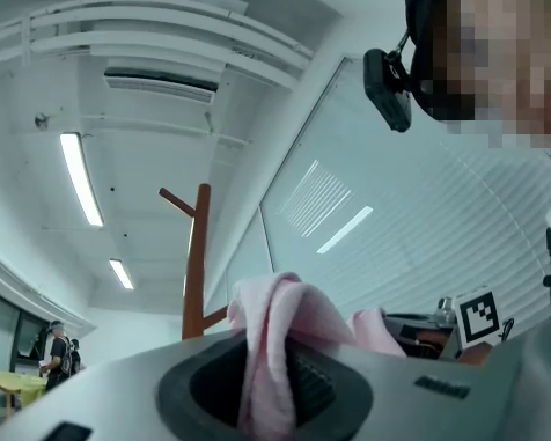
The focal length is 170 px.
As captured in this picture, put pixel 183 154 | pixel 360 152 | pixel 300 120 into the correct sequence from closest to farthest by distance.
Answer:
pixel 360 152 < pixel 300 120 < pixel 183 154

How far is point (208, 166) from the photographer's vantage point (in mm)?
1974

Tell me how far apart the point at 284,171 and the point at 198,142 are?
1254 millimetres

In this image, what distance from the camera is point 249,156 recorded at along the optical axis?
1.691m

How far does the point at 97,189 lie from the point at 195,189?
138.2 cm

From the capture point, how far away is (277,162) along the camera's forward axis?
111.2cm

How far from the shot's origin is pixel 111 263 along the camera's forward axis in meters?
1.946

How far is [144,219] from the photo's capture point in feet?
7.388

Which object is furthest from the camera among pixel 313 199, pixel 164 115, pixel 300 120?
pixel 164 115

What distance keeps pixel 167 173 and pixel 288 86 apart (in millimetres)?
1683

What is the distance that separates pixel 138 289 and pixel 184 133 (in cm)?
373.6

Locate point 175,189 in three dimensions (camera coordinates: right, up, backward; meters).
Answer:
(-1.306, 0.443, -2.084)

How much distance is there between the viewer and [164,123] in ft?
4.101

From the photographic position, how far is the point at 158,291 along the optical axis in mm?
3395

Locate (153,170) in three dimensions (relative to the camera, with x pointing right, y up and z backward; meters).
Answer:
(-1.463, 0.651, -1.818)

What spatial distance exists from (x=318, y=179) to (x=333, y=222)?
0.231 meters

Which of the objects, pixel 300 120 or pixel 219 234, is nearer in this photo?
pixel 300 120

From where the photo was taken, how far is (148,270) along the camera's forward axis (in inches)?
123.04

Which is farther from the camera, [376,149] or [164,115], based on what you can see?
[164,115]

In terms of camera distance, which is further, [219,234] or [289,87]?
[219,234]

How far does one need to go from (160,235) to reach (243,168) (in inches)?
76.28

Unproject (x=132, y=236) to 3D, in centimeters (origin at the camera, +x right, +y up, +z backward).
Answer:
(-242.4, -21.5, -239.7)

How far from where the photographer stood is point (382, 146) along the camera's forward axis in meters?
0.535
